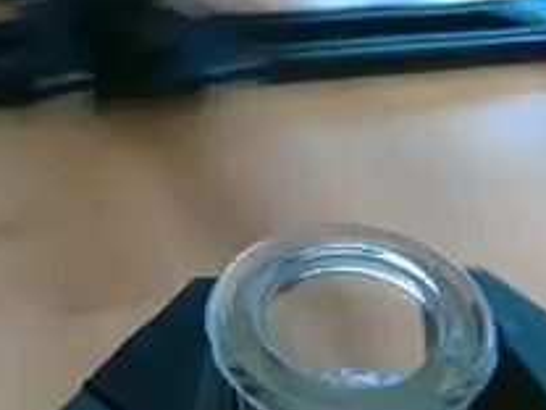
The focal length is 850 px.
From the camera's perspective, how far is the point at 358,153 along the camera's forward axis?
0.522m

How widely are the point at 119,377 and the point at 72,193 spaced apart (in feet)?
1.245

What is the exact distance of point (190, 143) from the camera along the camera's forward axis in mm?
502

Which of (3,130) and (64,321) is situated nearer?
(64,321)

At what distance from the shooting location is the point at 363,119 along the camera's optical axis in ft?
1.833

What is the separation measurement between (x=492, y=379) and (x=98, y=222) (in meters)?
0.360

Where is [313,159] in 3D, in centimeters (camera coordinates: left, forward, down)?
(-2.4, 50.9, -2.8)

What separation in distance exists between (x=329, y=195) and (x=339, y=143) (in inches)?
2.35

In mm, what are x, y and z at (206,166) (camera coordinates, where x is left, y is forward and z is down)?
(38, 485, -22)

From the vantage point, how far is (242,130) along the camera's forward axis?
525 mm

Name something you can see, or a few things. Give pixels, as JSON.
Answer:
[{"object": "clear ribbed vase", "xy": [347, 385]}]

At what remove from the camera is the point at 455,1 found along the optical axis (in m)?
0.721

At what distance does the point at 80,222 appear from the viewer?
1.394 ft

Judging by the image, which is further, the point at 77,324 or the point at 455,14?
the point at 455,14

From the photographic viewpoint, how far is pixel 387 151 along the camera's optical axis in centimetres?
53.1

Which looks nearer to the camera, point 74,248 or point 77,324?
point 77,324

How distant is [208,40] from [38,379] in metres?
0.285

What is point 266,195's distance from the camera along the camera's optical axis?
0.470m
